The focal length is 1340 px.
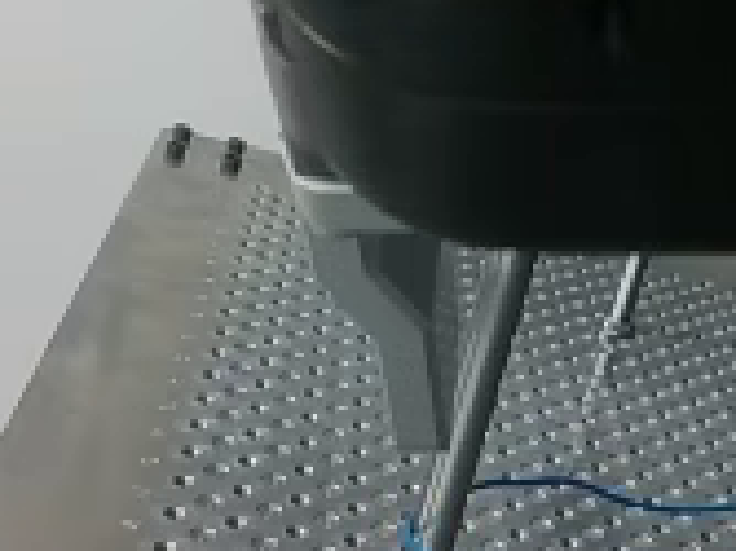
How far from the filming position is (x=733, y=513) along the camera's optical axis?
20.86 inches

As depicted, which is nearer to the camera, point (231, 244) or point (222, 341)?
point (222, 341)

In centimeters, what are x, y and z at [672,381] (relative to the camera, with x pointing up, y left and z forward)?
(-5.1, -14.6, 63.3)

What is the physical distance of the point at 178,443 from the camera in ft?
1.637

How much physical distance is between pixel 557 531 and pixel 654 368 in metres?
0.174

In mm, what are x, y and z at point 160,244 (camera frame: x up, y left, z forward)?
(14, 96, 657)

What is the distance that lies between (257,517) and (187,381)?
0.092 m

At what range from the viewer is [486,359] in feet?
1.076

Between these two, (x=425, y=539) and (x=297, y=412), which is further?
(x=297, y=412)

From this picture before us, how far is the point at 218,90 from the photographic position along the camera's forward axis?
1275 millimetres

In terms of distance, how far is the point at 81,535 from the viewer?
0.439 m

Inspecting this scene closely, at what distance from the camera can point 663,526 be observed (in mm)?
510

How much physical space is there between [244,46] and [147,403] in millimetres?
781

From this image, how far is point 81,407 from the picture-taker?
0.510 meters

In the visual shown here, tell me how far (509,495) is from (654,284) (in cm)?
27.5

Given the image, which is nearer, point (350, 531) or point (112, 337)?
point (350, 531)

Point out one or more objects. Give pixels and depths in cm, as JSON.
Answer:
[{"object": "thin metal post", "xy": [438, 509], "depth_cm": 34.7}]

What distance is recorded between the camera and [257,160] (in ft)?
2.604
